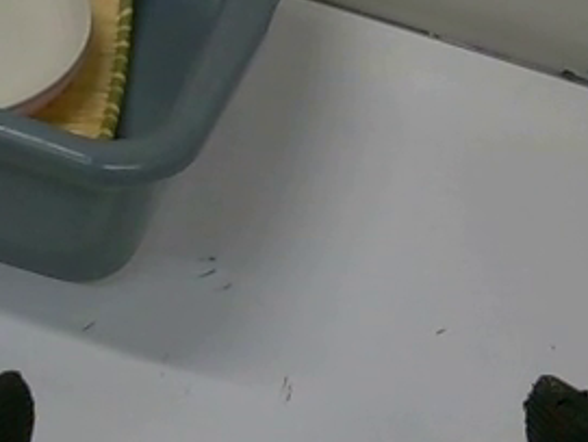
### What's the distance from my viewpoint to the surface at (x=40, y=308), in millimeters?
478 millimeters

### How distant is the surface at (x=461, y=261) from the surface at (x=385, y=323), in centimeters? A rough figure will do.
8 centimeters

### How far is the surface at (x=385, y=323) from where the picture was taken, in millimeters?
529 millimeters

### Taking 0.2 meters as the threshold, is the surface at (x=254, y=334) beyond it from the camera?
Yes

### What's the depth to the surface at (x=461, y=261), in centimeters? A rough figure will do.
58 centimeters

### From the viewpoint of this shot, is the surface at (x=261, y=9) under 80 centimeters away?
Yes

